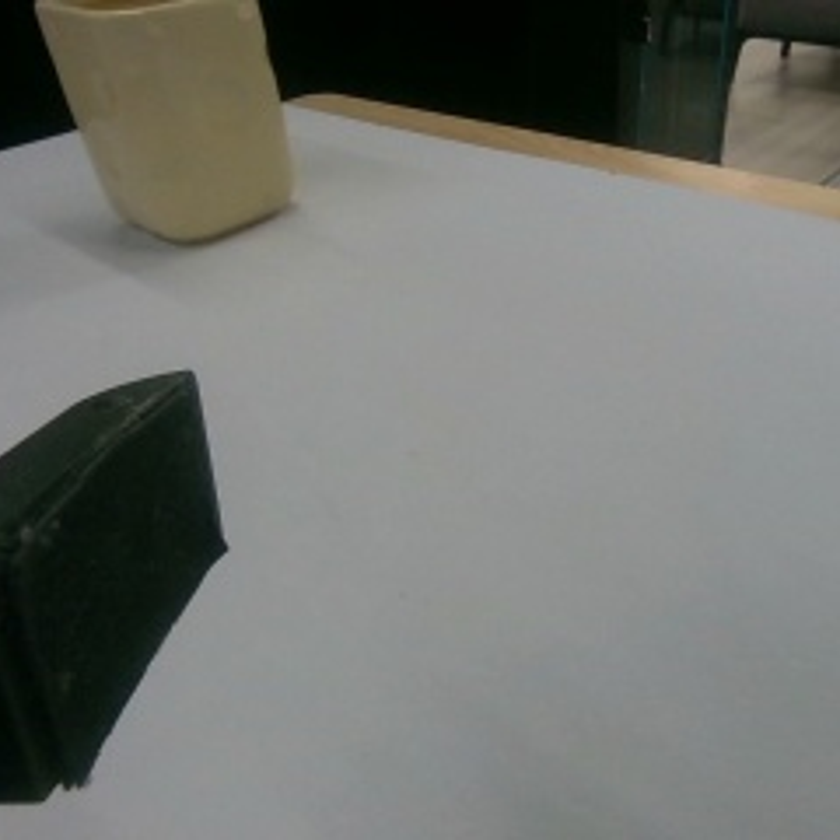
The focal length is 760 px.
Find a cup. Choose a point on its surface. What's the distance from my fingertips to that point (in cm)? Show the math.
Where the fingertips would meet: at (583, 464), depth ≈ 11.2 cm
Cup: at (162, 61), depth ≈ 34.3 cm
Forward = object depth − fingertip depth = 34.3 − 11.2 = 23.1 cm
Right of the fingertips ≈ -17.3 cm
Down from the fingertips ≈ -16.9 cm
Total distance = √(forward² + right² + down²) = √(23.1² + (-17.3)² + (-16.9)²) = 33.4 cm
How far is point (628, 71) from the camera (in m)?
1.545
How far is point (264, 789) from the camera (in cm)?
16.6
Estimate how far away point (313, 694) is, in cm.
18.4
